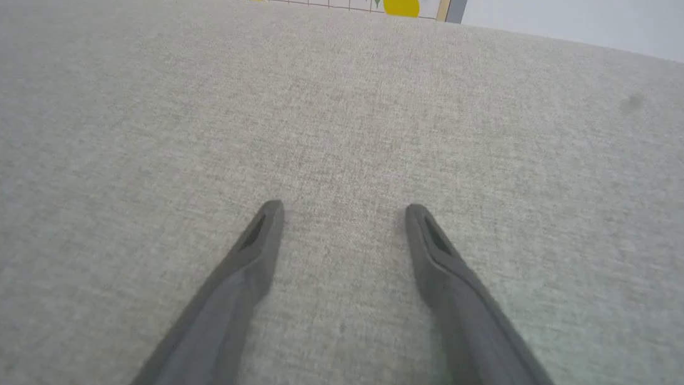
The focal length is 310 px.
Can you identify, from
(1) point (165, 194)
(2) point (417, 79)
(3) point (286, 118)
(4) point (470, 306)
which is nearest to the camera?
(4) point (470, 306)

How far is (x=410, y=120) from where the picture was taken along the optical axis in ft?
0.449

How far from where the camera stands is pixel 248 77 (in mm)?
151

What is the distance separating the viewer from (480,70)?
17.4cm

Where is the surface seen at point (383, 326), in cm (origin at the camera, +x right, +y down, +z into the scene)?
(1.1, 3.4, 8.0)

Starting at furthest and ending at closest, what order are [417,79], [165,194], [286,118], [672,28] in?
1. [672,28]
2. [417,79]
3. [286,118]
4. [165,194]

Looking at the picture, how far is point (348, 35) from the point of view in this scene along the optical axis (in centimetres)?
19.4

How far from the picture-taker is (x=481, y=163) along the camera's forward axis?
0.400ft

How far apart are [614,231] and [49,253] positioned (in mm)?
180

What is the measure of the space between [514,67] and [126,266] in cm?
21.1

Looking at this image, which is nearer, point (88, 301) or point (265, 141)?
point (88, 301)

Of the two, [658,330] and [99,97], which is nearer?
[658,330]

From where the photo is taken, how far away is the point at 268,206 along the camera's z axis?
0.098 m

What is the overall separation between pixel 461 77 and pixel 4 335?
20.4cm

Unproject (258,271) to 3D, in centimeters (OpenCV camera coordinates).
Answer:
(-2.1, 2.1, 8.0)

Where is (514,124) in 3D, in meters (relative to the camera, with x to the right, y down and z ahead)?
(0.078, -0.031, 0.140)

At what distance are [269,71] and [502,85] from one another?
124 millimetres

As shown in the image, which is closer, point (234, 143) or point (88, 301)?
point (88, 301)

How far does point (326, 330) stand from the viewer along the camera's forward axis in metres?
0.079

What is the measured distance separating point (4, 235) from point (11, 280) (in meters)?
0.018

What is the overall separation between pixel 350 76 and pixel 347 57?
2.2 cm

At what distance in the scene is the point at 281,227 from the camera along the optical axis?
96 millimetres

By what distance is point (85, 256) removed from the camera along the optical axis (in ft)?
0.286
